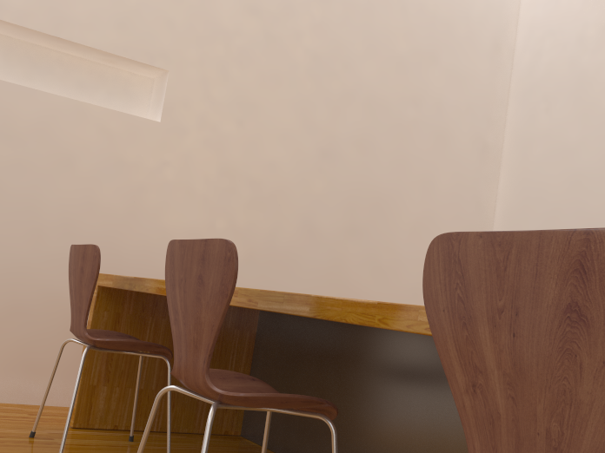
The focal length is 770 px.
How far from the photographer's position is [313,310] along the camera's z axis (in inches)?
64.1

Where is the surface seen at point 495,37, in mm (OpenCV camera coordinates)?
(1230, -1207, 4881)

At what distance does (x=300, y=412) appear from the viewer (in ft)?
5.56

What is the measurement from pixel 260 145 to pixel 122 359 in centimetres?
141

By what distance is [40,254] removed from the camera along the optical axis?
11.4ft

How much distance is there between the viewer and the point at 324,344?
2.92 metres

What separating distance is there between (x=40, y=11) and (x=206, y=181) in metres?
1.08

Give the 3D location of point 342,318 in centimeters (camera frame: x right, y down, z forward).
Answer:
(8, 18, 152)

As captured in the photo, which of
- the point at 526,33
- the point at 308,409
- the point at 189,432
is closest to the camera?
the point at 308,409

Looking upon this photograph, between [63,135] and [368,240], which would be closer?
[63,135]

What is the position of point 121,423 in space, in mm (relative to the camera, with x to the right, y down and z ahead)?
(-725, 792, 3117)

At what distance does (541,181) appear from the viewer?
4552 mm

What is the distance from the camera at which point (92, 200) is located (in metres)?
3.60

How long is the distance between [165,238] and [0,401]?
1.02 metres

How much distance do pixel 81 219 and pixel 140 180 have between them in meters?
0.33

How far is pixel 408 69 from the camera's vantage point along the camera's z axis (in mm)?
4529

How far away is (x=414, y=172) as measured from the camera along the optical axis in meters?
4.53

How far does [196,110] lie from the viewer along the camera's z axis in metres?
3.86

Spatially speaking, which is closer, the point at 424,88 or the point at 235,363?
the point at 235,363

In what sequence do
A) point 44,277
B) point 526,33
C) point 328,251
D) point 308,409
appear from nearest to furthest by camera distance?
point 308,409 → point 44,277 → point 328,251 → point 526,33

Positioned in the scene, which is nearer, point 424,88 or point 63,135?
point 63,135

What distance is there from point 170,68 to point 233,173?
0.60 metres

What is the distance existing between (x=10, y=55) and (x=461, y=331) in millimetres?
3279
